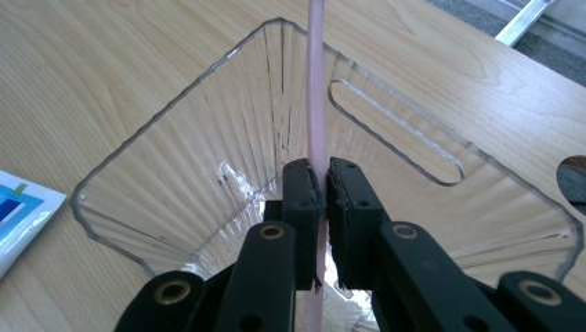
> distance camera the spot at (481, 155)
Close to 21.1 cm.
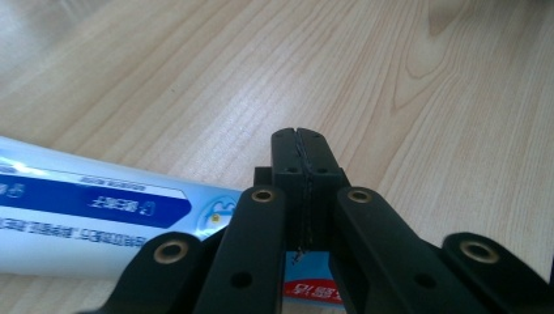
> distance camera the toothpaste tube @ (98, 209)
Close to 9.4 cm.
